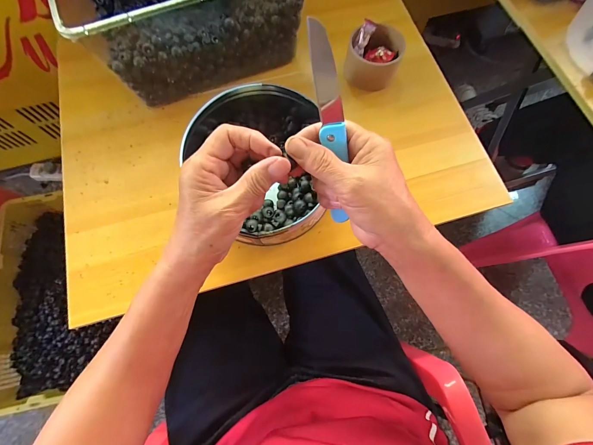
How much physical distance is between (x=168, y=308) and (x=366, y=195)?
188 millimetres

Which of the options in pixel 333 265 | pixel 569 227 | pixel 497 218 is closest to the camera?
pixel 333 265

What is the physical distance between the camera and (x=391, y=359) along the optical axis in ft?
1.437

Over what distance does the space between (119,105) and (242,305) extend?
0.371 m

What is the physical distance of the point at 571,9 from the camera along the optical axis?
0.512 meters

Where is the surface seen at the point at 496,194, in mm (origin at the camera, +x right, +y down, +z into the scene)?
(277, -39, 386)

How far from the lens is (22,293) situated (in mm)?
659

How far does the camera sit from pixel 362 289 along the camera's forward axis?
19.37 inches

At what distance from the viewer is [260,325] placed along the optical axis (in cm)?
48.7

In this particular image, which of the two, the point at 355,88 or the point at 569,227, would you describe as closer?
the point at 355,88

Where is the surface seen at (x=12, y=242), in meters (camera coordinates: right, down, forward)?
(-0.691, 0.048, 0.679)

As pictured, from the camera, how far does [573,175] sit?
0.616 m

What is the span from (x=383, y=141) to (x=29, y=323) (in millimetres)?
856

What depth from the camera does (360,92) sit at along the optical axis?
0.440 m

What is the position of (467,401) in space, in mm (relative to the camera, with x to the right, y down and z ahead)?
(217, 227, 354)

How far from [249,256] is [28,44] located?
0.654 metres

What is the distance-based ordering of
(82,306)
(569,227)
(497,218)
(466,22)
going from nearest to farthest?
(82,306), (569,227), (497,218), (466,22)

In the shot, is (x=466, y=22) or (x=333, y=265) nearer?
(x=333, y=265)

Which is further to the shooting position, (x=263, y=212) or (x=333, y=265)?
(x=333, y=265)

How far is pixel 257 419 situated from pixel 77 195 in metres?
0.382

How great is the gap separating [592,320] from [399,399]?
479mm

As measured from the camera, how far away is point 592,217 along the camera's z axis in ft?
1.900

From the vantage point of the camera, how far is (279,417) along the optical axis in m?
0.333
